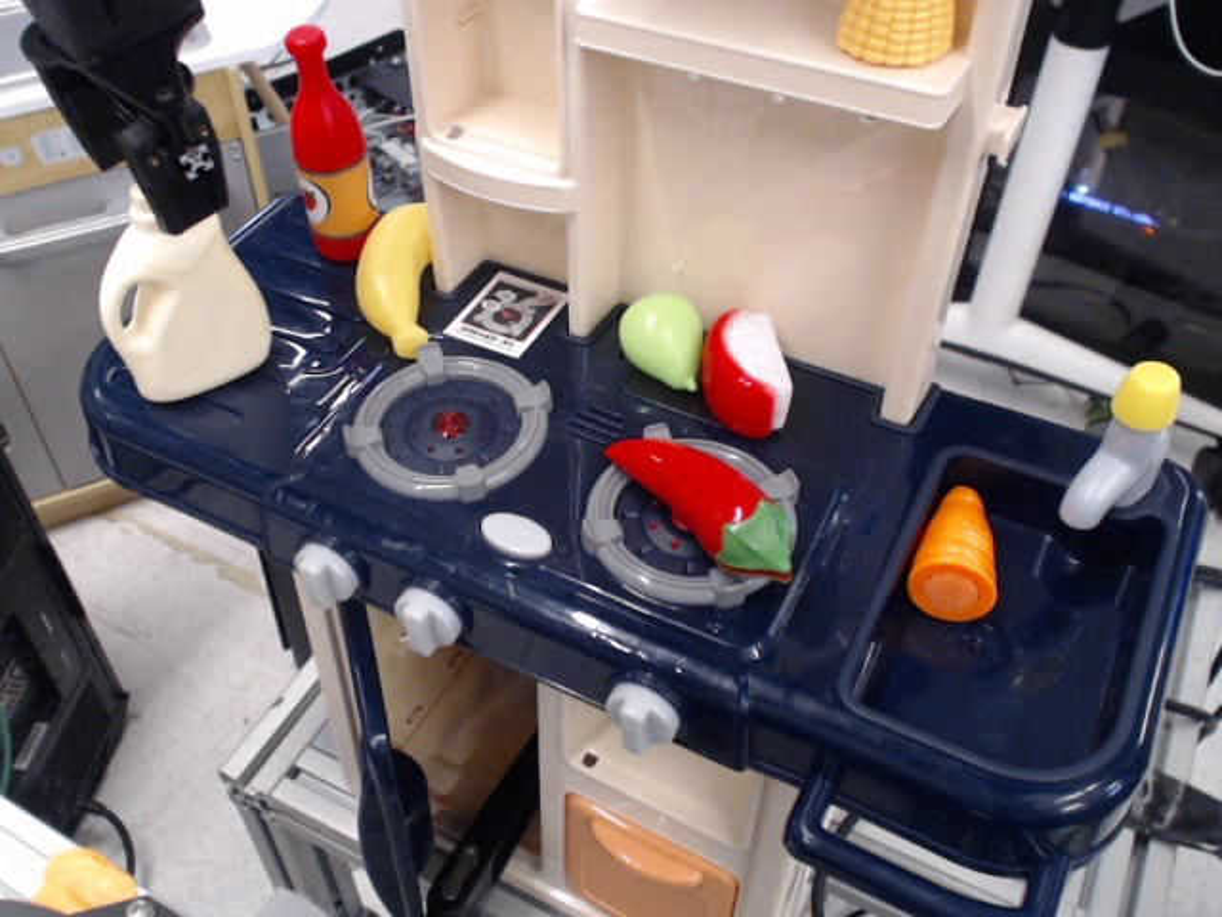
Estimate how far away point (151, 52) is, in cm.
39.4
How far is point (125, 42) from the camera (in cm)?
39.2
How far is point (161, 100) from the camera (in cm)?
38.1
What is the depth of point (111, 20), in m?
0.383
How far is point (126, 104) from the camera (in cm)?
40.6
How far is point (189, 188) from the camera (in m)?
0.427
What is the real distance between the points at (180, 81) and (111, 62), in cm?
2.7
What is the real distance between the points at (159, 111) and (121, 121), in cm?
9.5
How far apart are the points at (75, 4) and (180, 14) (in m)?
0.038
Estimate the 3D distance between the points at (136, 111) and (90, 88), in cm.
5.4
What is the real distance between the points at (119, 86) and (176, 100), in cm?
2.1
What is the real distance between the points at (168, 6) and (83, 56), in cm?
3.4
